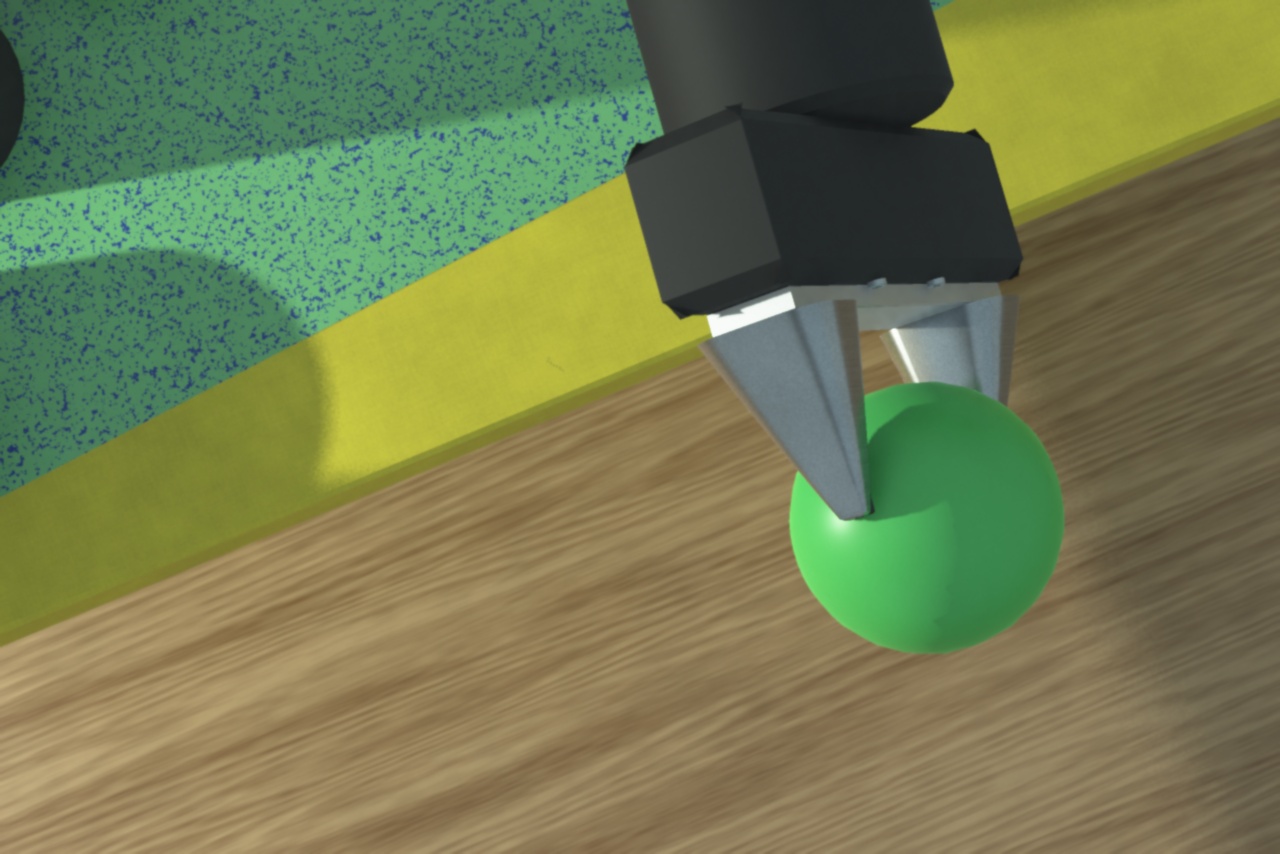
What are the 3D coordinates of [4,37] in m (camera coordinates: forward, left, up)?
(0.907, 0.227, 0.139)

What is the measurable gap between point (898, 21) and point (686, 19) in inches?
2.00

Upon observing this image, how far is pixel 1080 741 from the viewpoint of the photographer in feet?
5.048

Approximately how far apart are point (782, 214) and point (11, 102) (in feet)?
1.396

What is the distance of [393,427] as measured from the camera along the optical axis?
902mm

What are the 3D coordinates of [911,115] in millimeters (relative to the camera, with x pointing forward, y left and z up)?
(637, -68, 78)

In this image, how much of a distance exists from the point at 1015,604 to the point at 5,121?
456mm

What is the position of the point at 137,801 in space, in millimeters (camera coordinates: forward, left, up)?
(1521, 302, -225)

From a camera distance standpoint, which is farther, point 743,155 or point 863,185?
point 863,185

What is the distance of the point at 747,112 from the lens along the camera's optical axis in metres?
0.572

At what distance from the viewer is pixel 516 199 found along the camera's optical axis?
36.09 inches

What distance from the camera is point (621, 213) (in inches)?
36.09

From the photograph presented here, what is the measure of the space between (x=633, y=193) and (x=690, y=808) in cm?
99.0

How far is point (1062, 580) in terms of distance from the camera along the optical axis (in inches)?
61.23

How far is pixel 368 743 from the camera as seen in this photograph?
1.530 meters

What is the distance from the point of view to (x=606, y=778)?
1.529 meters

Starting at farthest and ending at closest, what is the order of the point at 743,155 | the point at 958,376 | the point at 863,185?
the point at 958,376, the point at 863,185, the point at 743,155

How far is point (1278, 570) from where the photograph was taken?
5.115 feet

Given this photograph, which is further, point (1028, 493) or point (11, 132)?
point (11, 132)

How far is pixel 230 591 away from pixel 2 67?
69.8 cm

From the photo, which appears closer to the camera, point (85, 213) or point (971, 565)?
point (971, 565)

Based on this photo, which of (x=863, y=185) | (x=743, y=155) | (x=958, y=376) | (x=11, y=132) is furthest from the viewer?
(x=11, y=132)

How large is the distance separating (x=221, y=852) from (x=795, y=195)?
3.386ft
